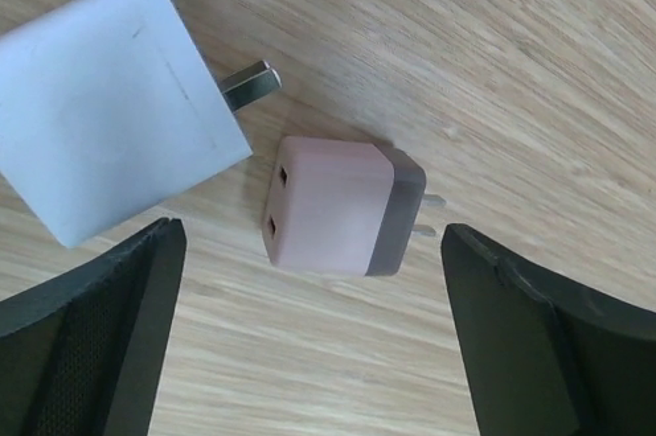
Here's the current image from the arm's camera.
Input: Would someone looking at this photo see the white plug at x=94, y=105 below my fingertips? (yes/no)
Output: No.
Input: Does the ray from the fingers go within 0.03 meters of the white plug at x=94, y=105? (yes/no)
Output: no
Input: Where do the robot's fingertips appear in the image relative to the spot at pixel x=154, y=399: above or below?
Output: In the image, the robot's fingertips are above the spot at pixel x=154, y=399.
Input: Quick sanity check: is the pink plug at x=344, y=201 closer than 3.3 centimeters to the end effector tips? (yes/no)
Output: yes
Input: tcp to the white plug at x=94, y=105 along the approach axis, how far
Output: 10 millimeters more.
